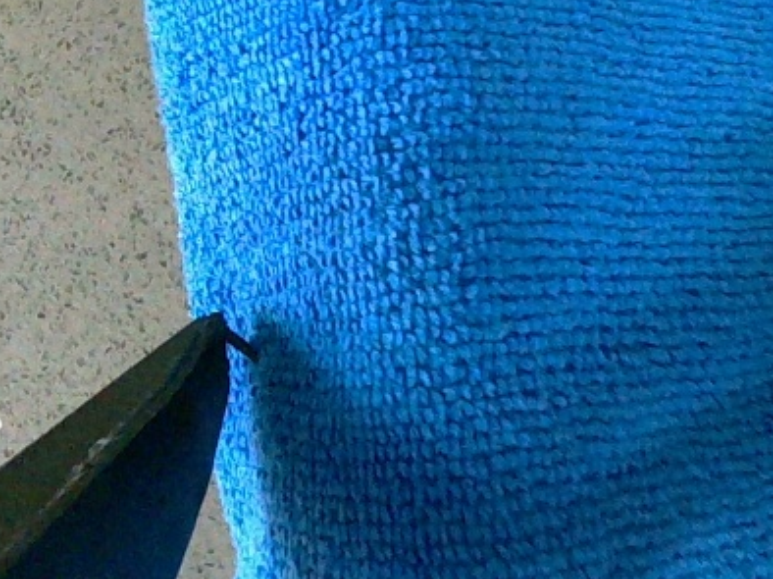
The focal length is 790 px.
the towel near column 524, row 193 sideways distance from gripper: 2 mm to the left
